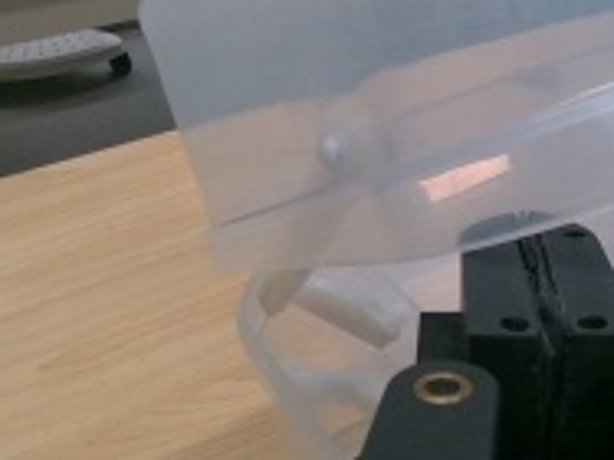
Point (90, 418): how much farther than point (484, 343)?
Point (90, 418) is 256 mm farther back.
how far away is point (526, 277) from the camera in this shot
Its depth is about 90 mm.
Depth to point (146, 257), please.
I'd say 420 mm.
